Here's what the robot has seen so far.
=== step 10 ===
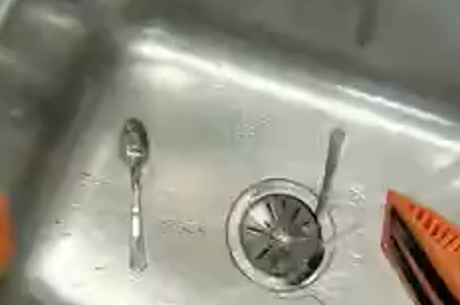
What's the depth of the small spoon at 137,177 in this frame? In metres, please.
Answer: Estimated at 0.521 m.
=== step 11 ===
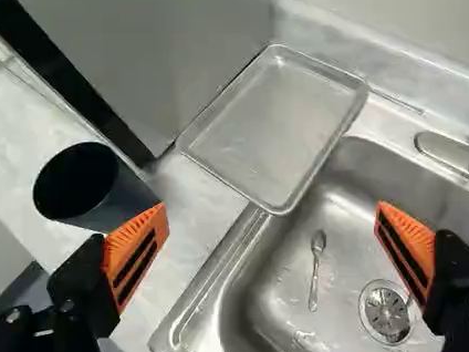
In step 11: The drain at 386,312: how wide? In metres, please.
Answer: Close to 0.100 m.
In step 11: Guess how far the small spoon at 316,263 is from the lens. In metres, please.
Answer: The small spoon at 316,263 sits about 0.580 m away.
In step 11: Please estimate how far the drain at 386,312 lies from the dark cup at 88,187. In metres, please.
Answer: Around 0.588 m, point to point.
